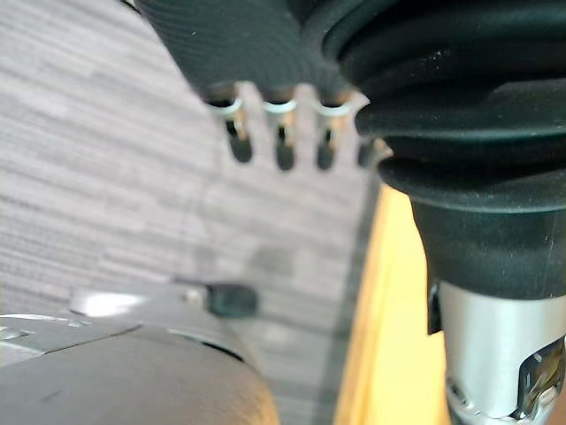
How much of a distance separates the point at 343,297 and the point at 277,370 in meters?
0.21

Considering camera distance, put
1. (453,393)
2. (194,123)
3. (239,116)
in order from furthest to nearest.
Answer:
1. (194,123)
2. (239,116)
3. (453,393)

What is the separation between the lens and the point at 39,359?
0.416 ft

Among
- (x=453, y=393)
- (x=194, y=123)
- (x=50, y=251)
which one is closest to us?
(x=453, y=393)

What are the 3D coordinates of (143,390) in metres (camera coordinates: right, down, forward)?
(-0.062, 0.072, 0.112)

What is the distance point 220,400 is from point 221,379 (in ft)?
0.05

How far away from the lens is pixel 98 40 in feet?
1.90

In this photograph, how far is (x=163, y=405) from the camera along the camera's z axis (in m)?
0.11

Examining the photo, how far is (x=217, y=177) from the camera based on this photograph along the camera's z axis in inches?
23.16

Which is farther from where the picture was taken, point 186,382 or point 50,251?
point 50,251

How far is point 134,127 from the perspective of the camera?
55.9cm

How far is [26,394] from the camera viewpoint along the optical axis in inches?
3.96

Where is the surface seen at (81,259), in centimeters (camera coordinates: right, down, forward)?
(-37.2, 7.1, 47.4)

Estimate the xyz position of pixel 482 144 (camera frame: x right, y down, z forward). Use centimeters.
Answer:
(3.5, -1.4, 4.9)

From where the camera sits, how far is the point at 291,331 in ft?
1.83

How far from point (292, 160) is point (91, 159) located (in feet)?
1.71

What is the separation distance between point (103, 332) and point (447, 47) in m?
0.23

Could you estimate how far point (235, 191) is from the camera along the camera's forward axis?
59.3cm

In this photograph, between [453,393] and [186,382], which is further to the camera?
[186,382]

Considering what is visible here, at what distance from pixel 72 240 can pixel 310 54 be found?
56.8 cm

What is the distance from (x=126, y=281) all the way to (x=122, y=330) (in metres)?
0.35

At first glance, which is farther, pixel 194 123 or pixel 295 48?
pixel 194 123

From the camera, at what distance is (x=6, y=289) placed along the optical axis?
432 millimetres
